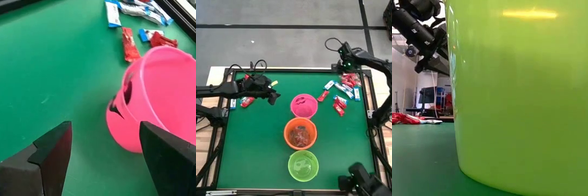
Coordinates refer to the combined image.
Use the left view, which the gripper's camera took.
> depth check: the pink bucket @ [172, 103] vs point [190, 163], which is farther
pink bucket @ [172, 103]
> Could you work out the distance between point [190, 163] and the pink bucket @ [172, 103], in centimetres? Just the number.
27.1
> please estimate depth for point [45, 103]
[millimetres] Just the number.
262
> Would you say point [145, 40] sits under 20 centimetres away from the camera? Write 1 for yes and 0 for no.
0
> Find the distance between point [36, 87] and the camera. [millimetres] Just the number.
266
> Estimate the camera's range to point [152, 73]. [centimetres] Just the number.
29.2
